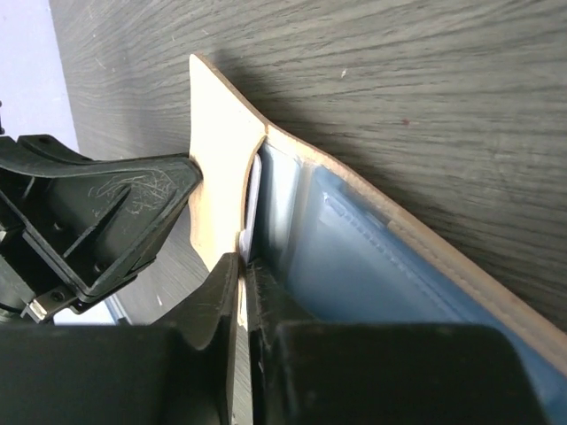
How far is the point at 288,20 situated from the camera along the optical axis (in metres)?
0.11

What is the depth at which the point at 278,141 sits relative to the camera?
0.12 m

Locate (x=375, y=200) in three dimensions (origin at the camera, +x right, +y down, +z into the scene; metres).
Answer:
(0.022, -0.003, 0.094)

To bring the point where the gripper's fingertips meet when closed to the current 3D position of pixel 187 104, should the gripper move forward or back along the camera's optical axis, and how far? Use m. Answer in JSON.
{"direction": "forward", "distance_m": 0.034}

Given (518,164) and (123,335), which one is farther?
(518,164)

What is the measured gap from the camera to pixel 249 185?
0.14m

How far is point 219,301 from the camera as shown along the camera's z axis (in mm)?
93

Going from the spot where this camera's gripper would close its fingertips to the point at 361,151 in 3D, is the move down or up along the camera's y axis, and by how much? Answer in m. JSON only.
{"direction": "up", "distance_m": 0.035}

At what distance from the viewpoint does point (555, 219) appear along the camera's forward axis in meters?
0.07

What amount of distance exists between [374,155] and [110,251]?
0.452ft

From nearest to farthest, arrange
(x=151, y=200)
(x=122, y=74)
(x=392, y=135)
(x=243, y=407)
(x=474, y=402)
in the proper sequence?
1. (x=474, y=402)
2. (x=392, y=135)
3. (x=151, y=200)
4. (x=243, y=407)
5. (x=122, y=74)

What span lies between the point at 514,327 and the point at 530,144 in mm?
33

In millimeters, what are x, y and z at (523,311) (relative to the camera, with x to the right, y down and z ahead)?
(44, 18, 73)

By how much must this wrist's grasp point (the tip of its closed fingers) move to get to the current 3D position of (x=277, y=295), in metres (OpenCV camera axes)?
(0.015, 0.001, -0.049)

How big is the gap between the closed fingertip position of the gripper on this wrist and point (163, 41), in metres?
0.12

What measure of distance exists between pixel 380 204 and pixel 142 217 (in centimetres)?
11.8

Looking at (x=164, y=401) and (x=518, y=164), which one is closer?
(x=164, y=401)

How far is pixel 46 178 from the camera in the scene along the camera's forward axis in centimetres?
17.7

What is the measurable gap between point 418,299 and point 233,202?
3.07 inches

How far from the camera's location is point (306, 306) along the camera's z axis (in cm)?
12.3

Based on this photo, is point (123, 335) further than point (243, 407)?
No

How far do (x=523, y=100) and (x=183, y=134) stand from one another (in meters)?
0.16

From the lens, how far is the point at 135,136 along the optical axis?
0.27 metres

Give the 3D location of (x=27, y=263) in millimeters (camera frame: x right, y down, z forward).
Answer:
(-124, 25, 174)

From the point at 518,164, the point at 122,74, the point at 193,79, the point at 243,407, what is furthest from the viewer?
the point at 122,74

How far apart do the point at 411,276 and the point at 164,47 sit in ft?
0.55

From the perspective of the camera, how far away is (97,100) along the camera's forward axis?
353mm
